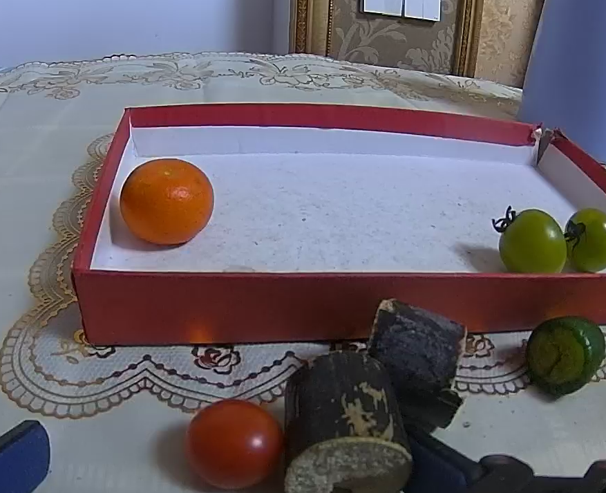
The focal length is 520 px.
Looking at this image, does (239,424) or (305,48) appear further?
(305,48)

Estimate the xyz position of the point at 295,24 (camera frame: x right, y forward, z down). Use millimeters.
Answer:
(-2, 838, -385)

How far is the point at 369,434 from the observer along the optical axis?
117 mm

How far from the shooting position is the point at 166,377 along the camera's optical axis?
0.17m

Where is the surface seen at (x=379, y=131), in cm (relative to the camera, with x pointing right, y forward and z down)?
(5.3, 34.3, -7.8)

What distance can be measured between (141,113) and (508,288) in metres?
0.24

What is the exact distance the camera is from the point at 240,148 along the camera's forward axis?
326mm

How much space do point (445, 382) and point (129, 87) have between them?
1.405 feet

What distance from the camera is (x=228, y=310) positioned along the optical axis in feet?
0.56

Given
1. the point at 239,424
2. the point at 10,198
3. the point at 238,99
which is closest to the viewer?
the point at 239,424

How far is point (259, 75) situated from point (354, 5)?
442 millimetres

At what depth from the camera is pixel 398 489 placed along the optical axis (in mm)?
122

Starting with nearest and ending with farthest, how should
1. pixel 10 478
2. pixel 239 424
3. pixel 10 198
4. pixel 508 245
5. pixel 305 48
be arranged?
1. pixel 10 478
2. pixel 239 424
3. pixel 508 245
4. pixel 10 198
5. pixel 305 48

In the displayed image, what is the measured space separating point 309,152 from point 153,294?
19.7 cm

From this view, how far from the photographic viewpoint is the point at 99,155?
328 mm

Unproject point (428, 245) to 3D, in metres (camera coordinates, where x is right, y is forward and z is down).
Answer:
(0.064, 0.259, -0.002)

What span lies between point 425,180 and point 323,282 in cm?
18.0

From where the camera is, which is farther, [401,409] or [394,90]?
[394,90]

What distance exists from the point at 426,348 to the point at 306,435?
0.158ft

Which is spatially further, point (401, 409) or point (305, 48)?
point (305, 48)

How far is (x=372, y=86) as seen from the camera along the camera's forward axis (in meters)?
0.54

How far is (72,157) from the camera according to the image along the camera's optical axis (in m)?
0.32

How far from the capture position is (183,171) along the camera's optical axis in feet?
0.74
